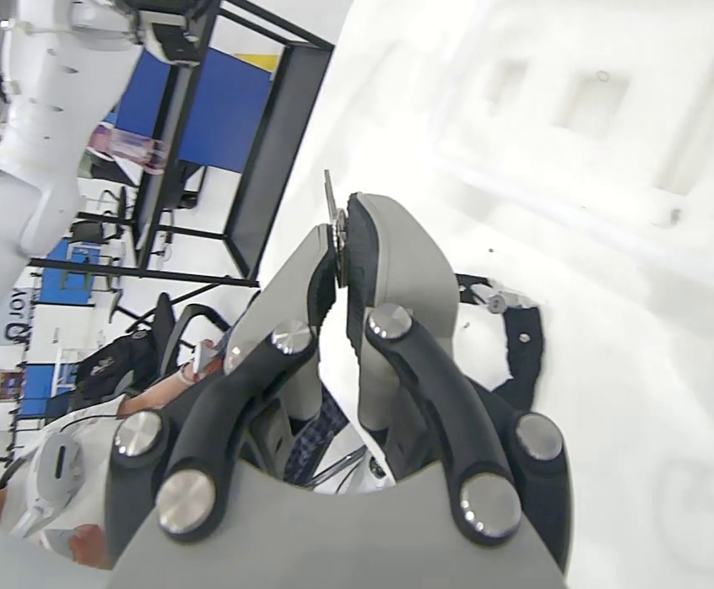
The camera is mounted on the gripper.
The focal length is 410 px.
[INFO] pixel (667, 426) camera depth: 30.2 cm
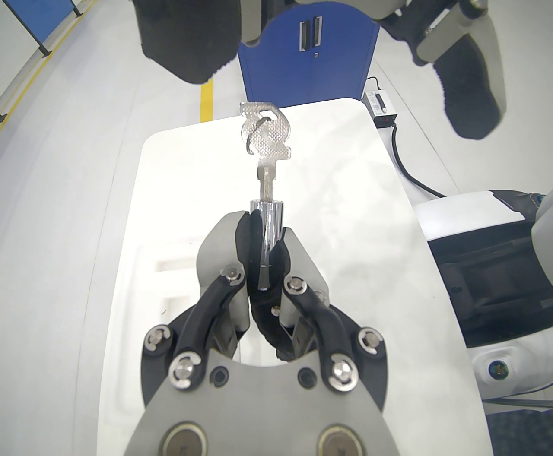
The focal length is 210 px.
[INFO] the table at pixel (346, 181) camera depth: 43.5 cm
